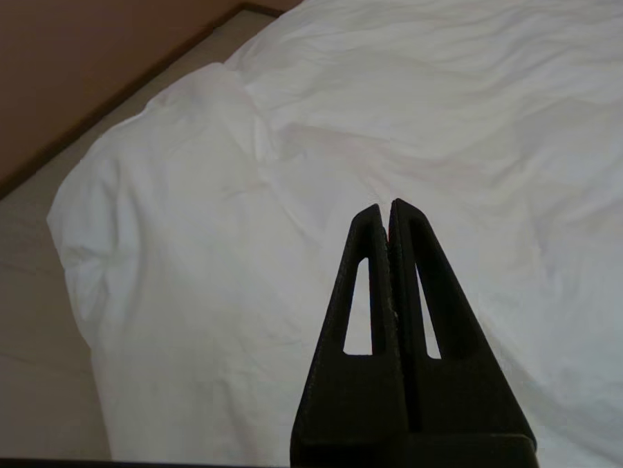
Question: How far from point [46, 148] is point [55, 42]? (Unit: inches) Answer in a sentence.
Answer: From point [55, 42] to point [46, 148] it is 11.6in.

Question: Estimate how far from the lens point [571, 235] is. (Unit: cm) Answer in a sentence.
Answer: Seen from the camera, point [571, 235] lies at a depth of 46.9cm.

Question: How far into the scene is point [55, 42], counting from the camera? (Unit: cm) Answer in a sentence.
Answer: Relative to the camera, point [55, 42] sits at a depth of 129.7cm.

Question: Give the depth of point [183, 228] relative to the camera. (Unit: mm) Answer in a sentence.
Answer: Point [183, 228] sits 405mm from the camera.

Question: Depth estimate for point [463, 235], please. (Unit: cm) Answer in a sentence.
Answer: Point [463, 235] sits 44.0cm from the camera.

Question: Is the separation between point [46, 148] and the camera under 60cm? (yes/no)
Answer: No

